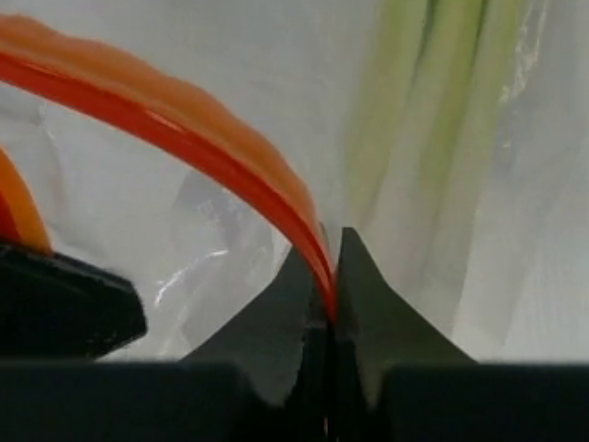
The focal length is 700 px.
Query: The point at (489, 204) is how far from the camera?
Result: 30.5 cm.
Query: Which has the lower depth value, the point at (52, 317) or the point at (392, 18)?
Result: The point at (52, 317).
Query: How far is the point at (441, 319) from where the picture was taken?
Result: 32.8 cm.
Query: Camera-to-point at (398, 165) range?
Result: 31.6 cm.
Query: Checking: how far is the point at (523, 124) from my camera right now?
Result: 29.0 cm.
